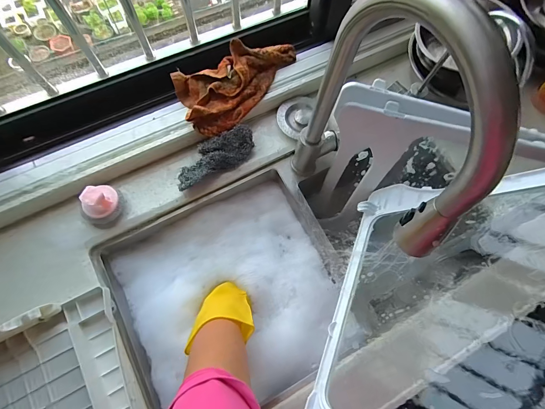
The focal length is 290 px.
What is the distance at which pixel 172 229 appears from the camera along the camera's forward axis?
588mm

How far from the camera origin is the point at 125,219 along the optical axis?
0.54m

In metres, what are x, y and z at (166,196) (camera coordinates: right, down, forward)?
(-0.202, -0.016, 0.559)

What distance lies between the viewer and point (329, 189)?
0.62 meters

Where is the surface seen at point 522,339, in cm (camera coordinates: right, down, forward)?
(22.9, 12.4, 26.7)

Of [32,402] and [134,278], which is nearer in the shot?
[32,402]

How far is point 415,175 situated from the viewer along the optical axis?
0.51 m

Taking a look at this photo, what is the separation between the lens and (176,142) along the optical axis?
559 mm

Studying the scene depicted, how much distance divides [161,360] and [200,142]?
399 mm

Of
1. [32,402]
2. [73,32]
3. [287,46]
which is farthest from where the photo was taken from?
[287,46]

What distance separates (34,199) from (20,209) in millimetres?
29

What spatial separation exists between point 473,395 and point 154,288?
50.4cm

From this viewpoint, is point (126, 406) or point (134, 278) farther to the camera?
point (134, 278)

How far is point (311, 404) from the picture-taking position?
384 mm

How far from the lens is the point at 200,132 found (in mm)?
557

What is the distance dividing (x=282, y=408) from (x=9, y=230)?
21.79 inches

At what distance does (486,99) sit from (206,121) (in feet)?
1.48

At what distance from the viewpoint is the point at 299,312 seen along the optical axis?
551 mm

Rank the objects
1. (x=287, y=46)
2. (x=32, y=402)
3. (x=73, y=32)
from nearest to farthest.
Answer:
(x=32, y=402) < (x=73, y=32) < (x=287, y=46)

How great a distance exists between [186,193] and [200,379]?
347 mm

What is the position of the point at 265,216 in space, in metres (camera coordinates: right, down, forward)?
(-0.014, 0.025, 0.621)

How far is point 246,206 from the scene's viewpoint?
614mm

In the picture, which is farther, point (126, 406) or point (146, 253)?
point (146, 253)
